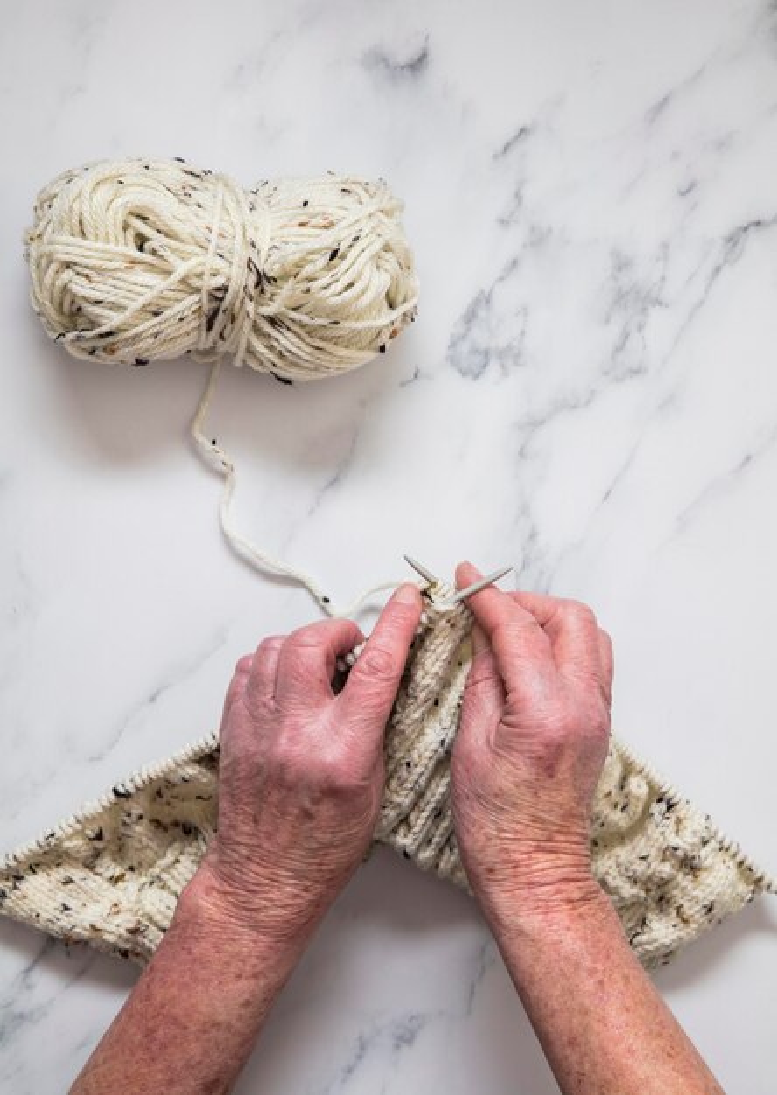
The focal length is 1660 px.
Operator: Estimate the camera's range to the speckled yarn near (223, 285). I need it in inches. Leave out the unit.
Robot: 29.8
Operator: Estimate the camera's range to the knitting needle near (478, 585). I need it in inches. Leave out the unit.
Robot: 29.8
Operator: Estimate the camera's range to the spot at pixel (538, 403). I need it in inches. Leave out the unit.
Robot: 33.0
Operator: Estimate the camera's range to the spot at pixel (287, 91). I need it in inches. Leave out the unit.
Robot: 32.8
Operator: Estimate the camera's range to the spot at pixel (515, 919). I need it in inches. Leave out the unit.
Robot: 28.9
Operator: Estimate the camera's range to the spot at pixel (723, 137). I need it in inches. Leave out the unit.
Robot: 33.6
